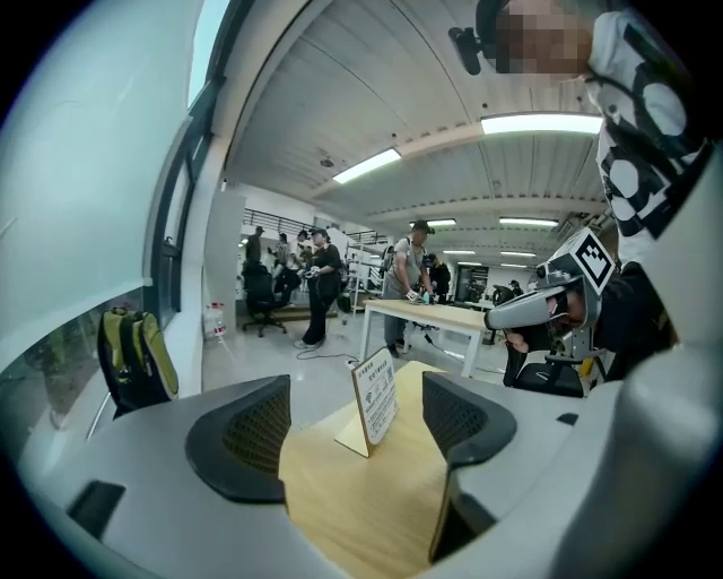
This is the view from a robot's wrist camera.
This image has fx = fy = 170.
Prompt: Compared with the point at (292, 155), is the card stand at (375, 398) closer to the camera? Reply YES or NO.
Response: YES

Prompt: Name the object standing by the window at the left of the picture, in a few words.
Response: A green and black backpack.

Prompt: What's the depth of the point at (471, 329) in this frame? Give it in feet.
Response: 3.1 ft

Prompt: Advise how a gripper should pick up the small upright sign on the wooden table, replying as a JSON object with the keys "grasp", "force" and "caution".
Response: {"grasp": "close the jaws on opposite edges of the sign", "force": "gentle", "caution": "keep it upright and avoid bending or scratching the printed face"}

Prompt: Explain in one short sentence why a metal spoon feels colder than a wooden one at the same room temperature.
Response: Metal conducts heat away from your hand faster than wood does.

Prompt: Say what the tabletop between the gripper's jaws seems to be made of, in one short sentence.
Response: It seems to be made of light-coloured wood or a wood-effect board.

